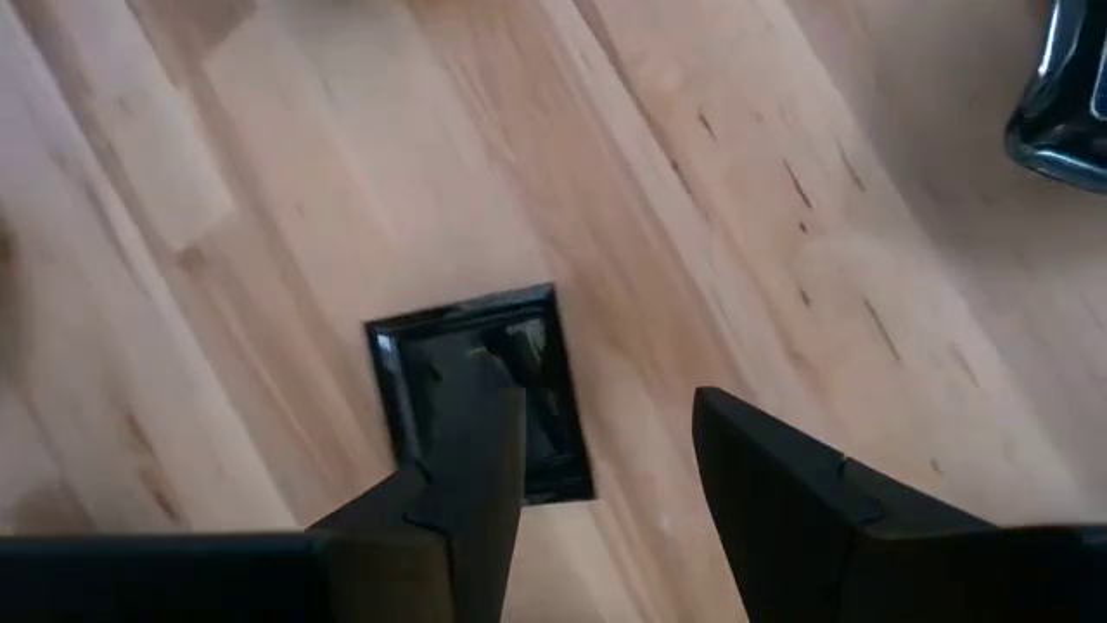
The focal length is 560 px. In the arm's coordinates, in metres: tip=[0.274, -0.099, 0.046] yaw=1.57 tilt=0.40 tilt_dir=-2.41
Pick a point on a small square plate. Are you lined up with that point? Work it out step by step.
Small square plate: at (428, 345)
Where the gripper would land: (656, 363)
Offset right in the picture ≈ -0.073 m
Offset up in the picture ≈ 0.004 m
Picture right, in the arm's axes = (cos(yaw), sin(yaw)) = (cos(1.57), sin(1.57)) = (0.001, 1.000)
Picture up, in the arm's axes = (-sin(yaw), cos(yaw)) = (-1.000, 0.001)
Move = offset right × picture right + offset up × picture up = -0.073 × (0.001, 1.000) + 0.004 × (-1.000, 0.001) = (-0.004, -0.073) m
New position = tip + move = (0.274, -0.099) + (-0.004, -0.073) = (0.270, -0.172) m
Distance to move = √((-0.004)² + (-0.073)²) = 0.073 m
Lined up (within 0.02 m)? 0.073 ≥ 0.02, so no
